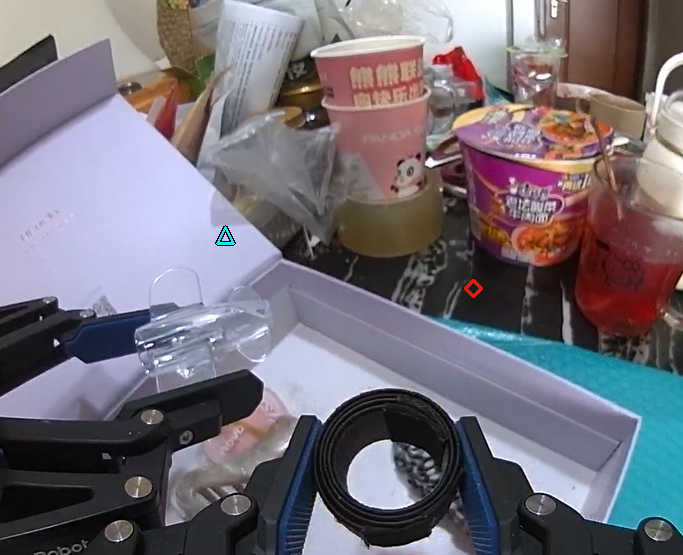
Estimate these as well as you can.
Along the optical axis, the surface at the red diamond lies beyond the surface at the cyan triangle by 5.4 cm.
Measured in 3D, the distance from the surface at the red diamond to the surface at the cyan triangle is 18.6 cm.
